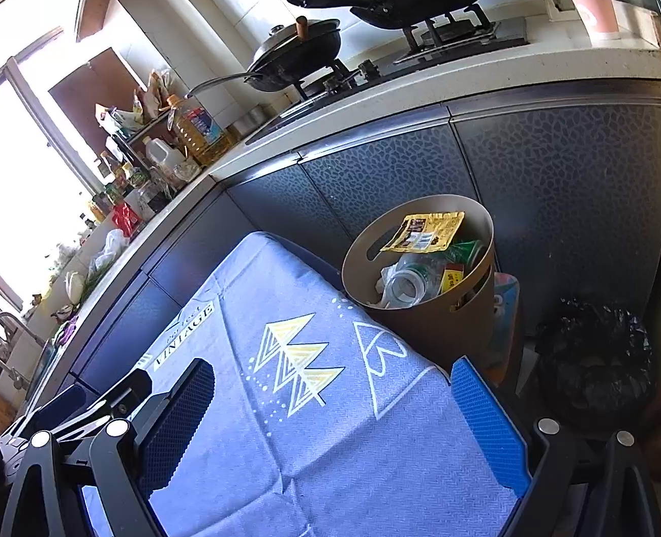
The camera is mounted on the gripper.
Can you see whether the point at (x=236, y=21) or the point at (x=487, y=192) is farther from the camera?

The point at (x=236, y=21) is more distant.

Is it the brown bin near (x=431, y=322) or the stove near (x=431, y=42) that's closer to the camera?

The brown bin is nearer.

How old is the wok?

Can't tell from a photo.

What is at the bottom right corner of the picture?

It is part of a black gripper with a bright blue textured pad.

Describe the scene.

This is a kitchen with dark patterned cabinets under a long pale counter, which holds a gas stove, pans and many bottles near a bright window. In front, a blue cloth with yellow and white tree designs covers a surface, beside a tan bin holding packaging and a clear bottle. Black gripper parts with blue pads show at the lower edges.

Say which is nearer to the lens: the point at (x=344, y=60) or the point at (x=406, y=410).

It looks like the point at (x=406, y=410) is nearer.

